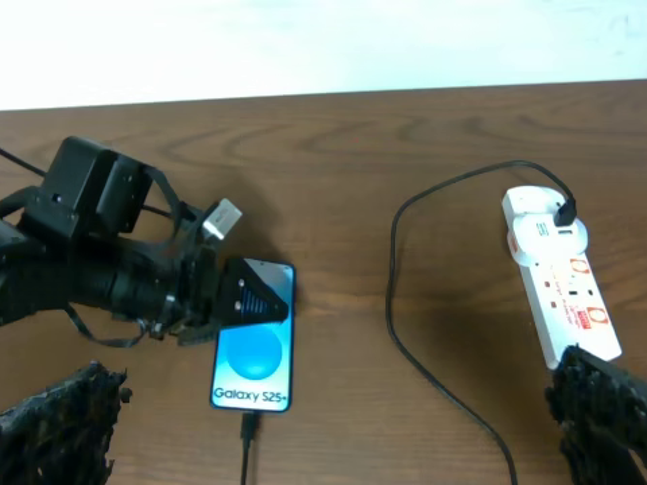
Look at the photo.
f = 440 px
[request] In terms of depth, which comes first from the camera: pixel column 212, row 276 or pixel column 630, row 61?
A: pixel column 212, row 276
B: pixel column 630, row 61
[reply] A: pixel column 212, row 276
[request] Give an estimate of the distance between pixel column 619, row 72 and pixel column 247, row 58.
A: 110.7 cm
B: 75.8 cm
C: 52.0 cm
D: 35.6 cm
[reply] C: 52.0 cm
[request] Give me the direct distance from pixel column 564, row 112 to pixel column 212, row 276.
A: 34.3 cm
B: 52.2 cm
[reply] B: 52.2 cm
